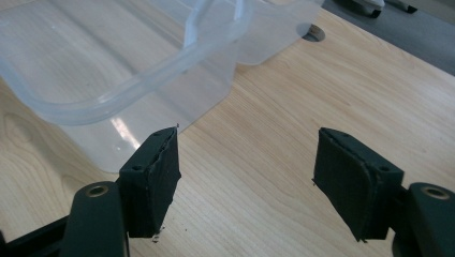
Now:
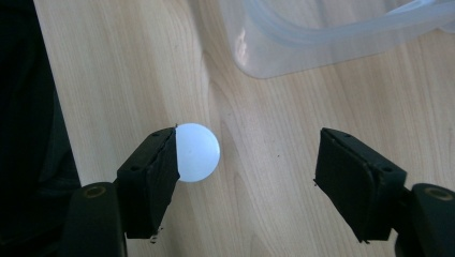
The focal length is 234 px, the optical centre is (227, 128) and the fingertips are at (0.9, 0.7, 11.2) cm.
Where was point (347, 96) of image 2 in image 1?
[219, 141]
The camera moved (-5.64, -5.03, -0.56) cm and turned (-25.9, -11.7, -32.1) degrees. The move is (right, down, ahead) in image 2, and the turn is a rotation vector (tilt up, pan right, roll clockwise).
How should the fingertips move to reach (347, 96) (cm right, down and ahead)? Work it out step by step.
Match in image 1: (219, 141)
Lens distortion: small
Without the rotation = (219, 141) rotated by (25.9, 11.7, 32.1) degrees = (292, 42)
Parallax in x = 292 − 347 = -55 px
Pixels from centre = 292 − 227 = 65 px
Depth = (focal length × move right − pixels from centre × move ahead) / parallax = (234 × (-5.64) − 65 × (-0.56)) / (-55) = (-1319.76 − (-36.4)) / (-55) = -1283.36 / (-55) = 23.3 cm
Right of the camera = (x − centre x) × depth / focal length = (347 − 227) × 23.3 / 234 = 11.9 cm
Down from the camera = (y − centre y) × depth / focal length = (96 − 128) × 23.3 / 234 = -3.2 cm
From the fingertips = (right, down, depth) − fingertips = (11.9, -3.2, 23.3) − (0.9, 0.7, 11.2) = (11.0, -3.9, 12.1) cm
Between the fingers? no
